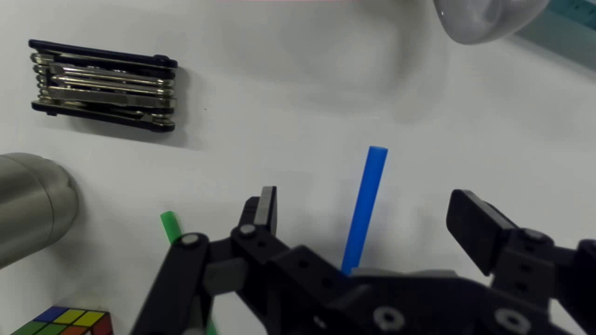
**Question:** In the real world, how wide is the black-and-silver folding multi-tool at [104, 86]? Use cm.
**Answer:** I'd estimate 4 cm.

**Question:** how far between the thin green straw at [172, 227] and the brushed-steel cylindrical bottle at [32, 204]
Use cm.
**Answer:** Roughly 8 cm in a straight line.

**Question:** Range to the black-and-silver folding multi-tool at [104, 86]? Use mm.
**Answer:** Roughly 184 mm from the viewpoint.

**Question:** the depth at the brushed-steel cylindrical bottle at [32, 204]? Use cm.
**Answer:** Maybe 20 cm.

